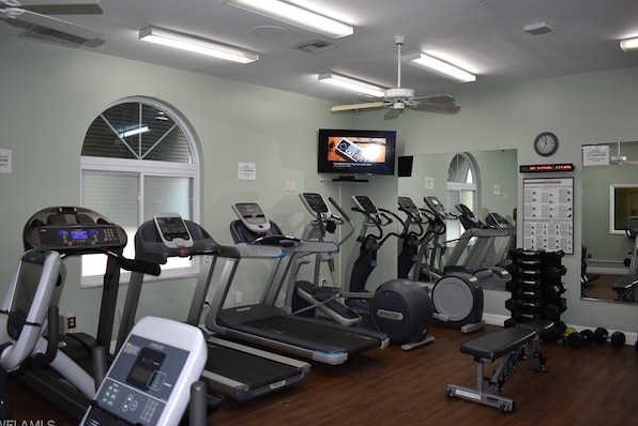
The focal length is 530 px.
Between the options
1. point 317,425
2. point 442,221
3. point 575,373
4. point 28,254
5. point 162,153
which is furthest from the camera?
point 442,221

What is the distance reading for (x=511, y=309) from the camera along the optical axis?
18.6ft

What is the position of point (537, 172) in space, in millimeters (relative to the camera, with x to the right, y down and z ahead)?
(2535, -465, 6121)

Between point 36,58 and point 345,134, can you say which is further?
point 345,134

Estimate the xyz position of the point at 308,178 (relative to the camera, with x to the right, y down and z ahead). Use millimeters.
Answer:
(-138, -472, 7199)

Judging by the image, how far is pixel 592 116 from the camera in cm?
575

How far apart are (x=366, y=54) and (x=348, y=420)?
329 centimetres

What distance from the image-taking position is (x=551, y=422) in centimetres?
356

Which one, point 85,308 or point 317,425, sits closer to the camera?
point 317,425

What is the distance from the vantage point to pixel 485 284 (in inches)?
259

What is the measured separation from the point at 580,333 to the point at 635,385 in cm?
124

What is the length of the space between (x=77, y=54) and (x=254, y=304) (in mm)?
3105

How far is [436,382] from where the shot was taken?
172 inches

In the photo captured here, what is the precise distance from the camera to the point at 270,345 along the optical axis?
4.88 meters

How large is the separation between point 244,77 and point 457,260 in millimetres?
3596

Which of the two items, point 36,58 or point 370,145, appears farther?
point 370,145

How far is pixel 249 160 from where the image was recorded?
647 cm

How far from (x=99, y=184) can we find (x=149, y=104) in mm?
1024

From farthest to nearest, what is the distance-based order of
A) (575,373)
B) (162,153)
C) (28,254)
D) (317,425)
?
1. (162,153)
2. (575,373)
3. (317,425)
4. (28,254)

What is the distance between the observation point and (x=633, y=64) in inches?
214

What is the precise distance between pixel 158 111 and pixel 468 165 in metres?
3.80

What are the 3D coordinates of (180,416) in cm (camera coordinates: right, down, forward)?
(-43, 64, 167)

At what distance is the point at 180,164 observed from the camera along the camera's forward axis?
5.92 m
